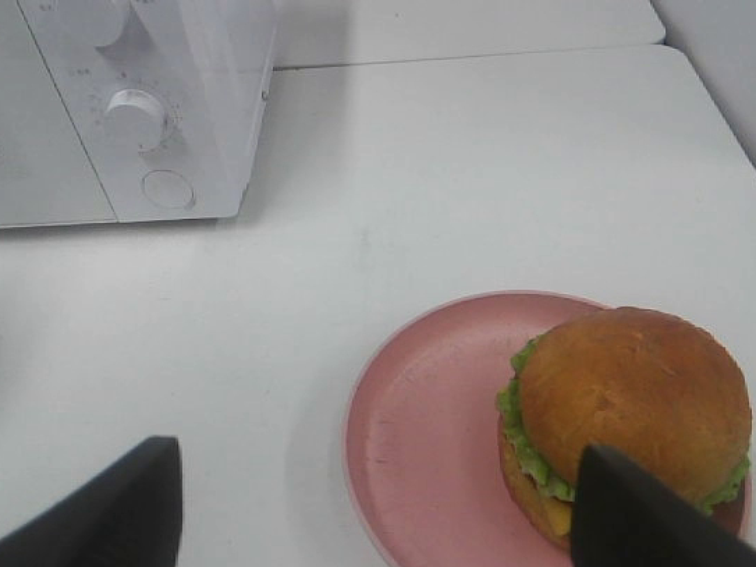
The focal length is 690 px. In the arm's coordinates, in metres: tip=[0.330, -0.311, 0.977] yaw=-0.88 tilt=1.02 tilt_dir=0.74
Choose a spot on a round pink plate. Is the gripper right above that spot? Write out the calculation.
Round pink plate: at (453, 446)
Spot straight below the gripper: below the picture
Offset right in the picture: about 0.028 m
Offset up in the picture: about 0.117 m
Picture right, in the arm's axes = (cos(yaw), sin(yaw)) = (cos(-0.88), sin(-0.88)) = (0.637, -0.771)
Picture up, in the arm's axes = (-sin(yaw), cos(yaw)) = (0.771, 0.637)
Move = offset right * picture right + offset up * picture up = 0.028 * (0.637, -0.771) + 0.117 * (0.771, 0.637) = (0.108, 0.053) m
New position = tip + move = (0.330, -0.311) + (0.108, 0.053) = (0.438, -0.258) m
Distance to move = sqrt(0.108^2 + 0.053^2) = 0.120 m
Lined up (within 0.02 m)? 0.120 >= 0.02, so no
